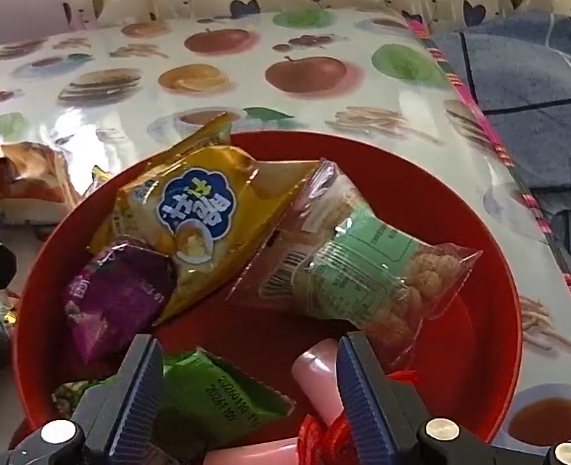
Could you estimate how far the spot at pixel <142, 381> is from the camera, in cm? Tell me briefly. About 9.4 cm from the camera.
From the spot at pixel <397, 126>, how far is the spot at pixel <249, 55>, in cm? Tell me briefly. Roughly 20.7 cm in a straight line.
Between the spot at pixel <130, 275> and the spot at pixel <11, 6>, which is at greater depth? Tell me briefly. The spot at pixel <11, 6>, by depth.
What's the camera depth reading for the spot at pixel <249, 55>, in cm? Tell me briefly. About 46.8 cm.
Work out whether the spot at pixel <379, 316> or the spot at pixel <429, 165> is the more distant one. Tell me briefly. I think the spot at pixel <429, 165>.
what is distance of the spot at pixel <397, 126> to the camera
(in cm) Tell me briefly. Close to 35.0 cm.
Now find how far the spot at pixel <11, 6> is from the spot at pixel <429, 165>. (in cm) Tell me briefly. They're about 76.3 cm apart.
